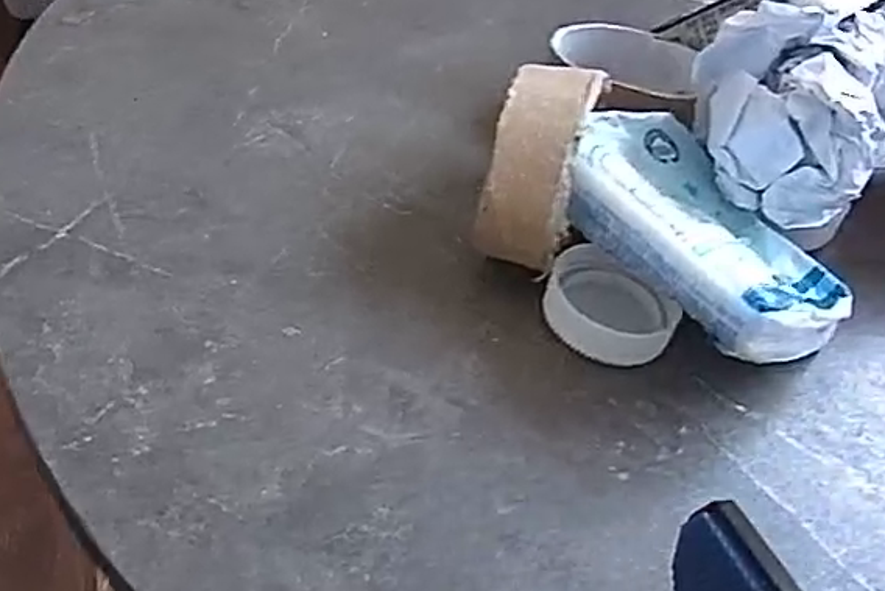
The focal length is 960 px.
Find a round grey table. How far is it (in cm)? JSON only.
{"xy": [279, 298], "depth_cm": 21.0}
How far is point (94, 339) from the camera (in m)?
0.20
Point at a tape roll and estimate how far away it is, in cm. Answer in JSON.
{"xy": [536, 158], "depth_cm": 20.3}
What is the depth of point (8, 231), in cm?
22.1
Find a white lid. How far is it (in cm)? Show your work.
Location: (606, 306)
Edge pixels: (575, 353), (630, 276)
Size in pixels = sqrt((630 - 575)**2 + (353 - 276)**2) = 95 px
Physical size ~ 2.1 cm
Depth = focal length * physical size / size in pixels = 960 * 2.1 / 95 = 21.2 cm
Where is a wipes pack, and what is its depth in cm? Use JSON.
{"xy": [700, 236], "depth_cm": 19.1}
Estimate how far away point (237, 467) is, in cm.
17.4
